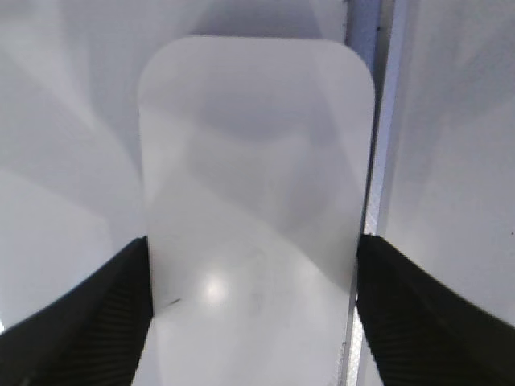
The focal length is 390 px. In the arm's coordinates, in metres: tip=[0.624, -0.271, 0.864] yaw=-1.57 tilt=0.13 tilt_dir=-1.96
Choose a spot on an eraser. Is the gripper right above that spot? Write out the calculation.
Eraser: at (253, 177)
Spot straight below the gripper: (255, 261)
Gap right in the picture ~ -0.001 m
Gap up in the picture ~ 0.032 m
Picture right, in the arm's axes = (cos(yaw), sin(yaw)) = (cos(-1.57), sin(-1.57)) = (0.001, -1.000)
Picture up, in the arm's axes = (-sin(yaw), cos(yaw)) = (1.000, 0.001)
Move = gap right * picture right + gap up * picture up = -0.001 * (0.001, -1.000) + 0.032 * (1.000, 0.001) = (0.032, 0.001) m
New position = tip + move = (0.624, -0.271) + (0.032, 0.001) = (0.656, -0.270) m
Distance to move = sqrt(0.032**2 + 0.001**2) = 0.032 m
Lined up (within 0.02 m)? 0.032 >= 0.02, so no
